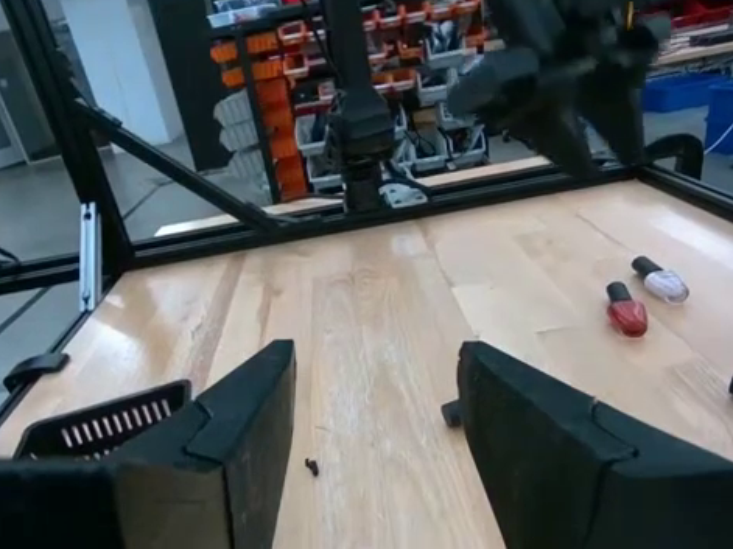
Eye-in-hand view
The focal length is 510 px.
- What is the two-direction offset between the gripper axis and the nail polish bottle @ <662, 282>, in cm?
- Shift 27.2 cm right and 10.0 cm down.
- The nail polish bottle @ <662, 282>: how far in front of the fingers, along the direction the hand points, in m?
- It's 0.296 m.
